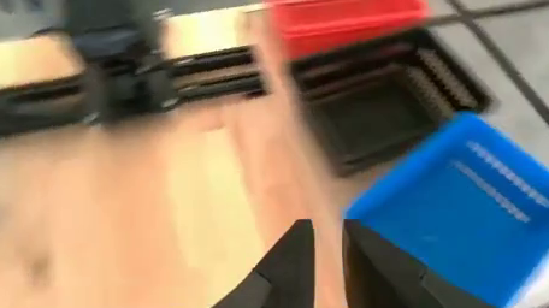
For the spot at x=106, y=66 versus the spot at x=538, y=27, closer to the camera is the spot at x=106, y=66.
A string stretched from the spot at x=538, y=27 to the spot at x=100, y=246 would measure 2352 mm.
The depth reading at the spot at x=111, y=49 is 460 mm.
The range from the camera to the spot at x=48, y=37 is 635 mm.
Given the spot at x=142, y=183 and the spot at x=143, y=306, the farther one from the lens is the spot at x=142, y=183.
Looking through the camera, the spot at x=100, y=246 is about 463 mm away.
